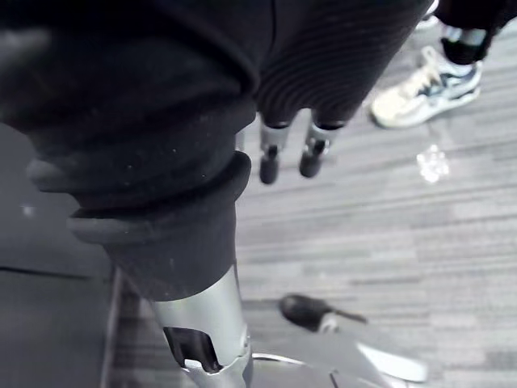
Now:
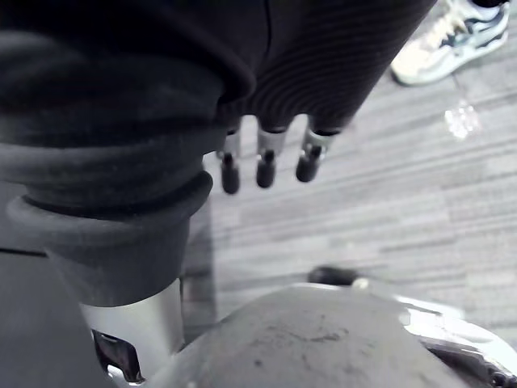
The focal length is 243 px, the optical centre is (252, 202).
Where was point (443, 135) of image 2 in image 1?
[415, 177]
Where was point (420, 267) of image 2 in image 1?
[387, 302]
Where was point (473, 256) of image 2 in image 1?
[437, 296]
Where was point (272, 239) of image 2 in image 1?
[247, 262]
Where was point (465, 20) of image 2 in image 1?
[440, 74]
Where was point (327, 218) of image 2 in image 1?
[302, 246]
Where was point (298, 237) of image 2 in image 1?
[273, 262]
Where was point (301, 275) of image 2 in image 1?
[273, 301]
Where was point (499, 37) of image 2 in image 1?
[472, 92]
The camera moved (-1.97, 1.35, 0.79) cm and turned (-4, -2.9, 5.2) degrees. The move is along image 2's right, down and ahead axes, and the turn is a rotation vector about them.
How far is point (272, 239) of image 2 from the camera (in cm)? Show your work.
Match in image 1: (247, 262)
Lens distortion: small
With the camera's turn undone = (247, 262) rotated by (4, 2.9, -5.2) degrees = (264, 244)
Shift in x = 264 - 272 = -8 px, too small to triangulate
Depth ≈ 60.4 cm
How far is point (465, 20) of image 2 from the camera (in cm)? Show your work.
Match in image 1: (440, 74)
Lens distortion: too large to triangulate
Depth ≈ 45.0 cm
